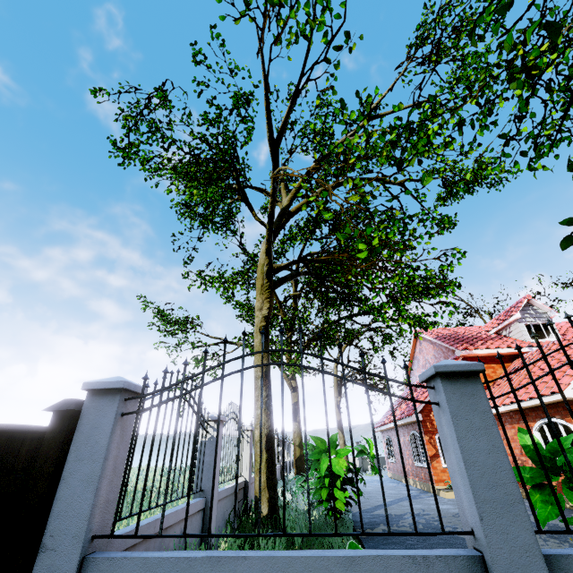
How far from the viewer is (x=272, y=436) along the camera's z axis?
7.63 metres

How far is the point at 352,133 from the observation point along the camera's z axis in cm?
1047

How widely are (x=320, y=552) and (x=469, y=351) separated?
53.6 ft

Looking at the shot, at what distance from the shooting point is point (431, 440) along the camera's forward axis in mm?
14000

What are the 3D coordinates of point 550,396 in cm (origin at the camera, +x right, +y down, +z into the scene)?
(870, 362, 945)

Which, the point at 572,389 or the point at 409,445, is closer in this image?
the point at 572,389

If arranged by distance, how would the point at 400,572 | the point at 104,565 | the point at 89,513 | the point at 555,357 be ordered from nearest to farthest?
the point at 400,572
the point at 104,565
the point at 89,513
the point at 555,357

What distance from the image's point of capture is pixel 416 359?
22.4 m

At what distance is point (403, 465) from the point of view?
93.7 inches

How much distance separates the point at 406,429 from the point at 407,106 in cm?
1625

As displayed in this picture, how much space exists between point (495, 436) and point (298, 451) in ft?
51.4

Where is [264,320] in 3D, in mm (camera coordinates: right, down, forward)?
(-679, 1068, 8875)

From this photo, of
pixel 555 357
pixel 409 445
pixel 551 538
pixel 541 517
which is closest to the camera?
pixel 541 517

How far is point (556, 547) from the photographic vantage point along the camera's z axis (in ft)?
19.9

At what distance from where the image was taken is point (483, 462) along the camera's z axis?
221cm

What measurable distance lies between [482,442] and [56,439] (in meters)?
3.66

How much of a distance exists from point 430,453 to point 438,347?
6.99 metres

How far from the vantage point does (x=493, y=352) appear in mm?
15219

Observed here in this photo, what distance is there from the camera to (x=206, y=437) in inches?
213

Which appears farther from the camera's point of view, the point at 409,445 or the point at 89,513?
the point at 409,445

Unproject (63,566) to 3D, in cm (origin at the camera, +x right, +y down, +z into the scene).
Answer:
(-169, 212, 217)

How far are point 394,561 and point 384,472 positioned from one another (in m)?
27.3

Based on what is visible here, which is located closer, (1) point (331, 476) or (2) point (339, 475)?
(1) point (331, 476)
